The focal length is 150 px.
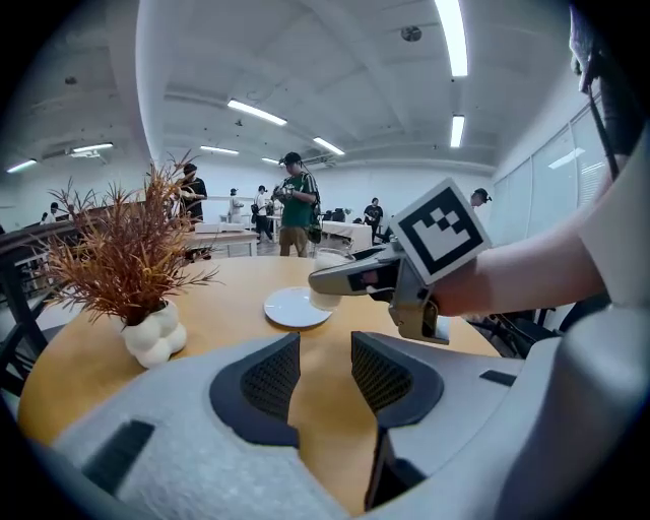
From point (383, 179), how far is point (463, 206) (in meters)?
5.56

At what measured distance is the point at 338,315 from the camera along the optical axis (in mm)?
325

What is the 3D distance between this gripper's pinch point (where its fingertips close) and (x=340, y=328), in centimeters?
19.5

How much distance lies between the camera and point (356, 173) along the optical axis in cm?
512.5

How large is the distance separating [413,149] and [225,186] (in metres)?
6.66

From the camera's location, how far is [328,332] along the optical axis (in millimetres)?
271

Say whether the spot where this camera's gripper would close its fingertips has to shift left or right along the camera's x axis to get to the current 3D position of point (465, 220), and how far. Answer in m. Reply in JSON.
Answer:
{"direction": "right", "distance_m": 0.101}

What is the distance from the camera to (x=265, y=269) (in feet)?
1.80

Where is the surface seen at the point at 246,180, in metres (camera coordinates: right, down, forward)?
(-3.268, -3.229, 5.573)

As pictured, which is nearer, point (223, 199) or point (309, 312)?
point (309, 312)

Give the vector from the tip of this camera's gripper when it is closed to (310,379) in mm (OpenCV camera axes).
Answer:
(-28, 112, 66)

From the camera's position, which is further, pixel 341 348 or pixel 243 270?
pixel 243 270

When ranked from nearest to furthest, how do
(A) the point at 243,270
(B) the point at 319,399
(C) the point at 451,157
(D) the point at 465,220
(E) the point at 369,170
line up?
1. (D) the point at 465,220
2. (B) the point at 319,399
3. (A) the point at 243,270
4. (C) the point at 451,157
5. (E) the point at 369,170

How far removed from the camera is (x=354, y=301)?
389mm

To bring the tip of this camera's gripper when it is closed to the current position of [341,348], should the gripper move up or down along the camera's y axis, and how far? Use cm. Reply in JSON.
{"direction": "down", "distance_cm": 10.0}

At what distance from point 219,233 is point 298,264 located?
1.07 metres

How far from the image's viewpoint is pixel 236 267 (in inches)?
21.26

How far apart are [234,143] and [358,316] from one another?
21.808 ft

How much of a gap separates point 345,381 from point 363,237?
306.0cm

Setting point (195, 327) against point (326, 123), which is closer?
point (195, 327)

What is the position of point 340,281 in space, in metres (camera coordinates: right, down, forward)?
(0.017, 0.026, 0.164)

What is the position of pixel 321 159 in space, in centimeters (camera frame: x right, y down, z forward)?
(-13.2, -375.4, 528.9)

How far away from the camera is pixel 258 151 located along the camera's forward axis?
203.99 inches

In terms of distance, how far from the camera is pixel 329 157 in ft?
16.79

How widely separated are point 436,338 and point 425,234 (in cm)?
12.2

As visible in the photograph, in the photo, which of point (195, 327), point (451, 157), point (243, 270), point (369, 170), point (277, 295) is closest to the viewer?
point (195, 327)

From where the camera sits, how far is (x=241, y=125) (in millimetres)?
2417
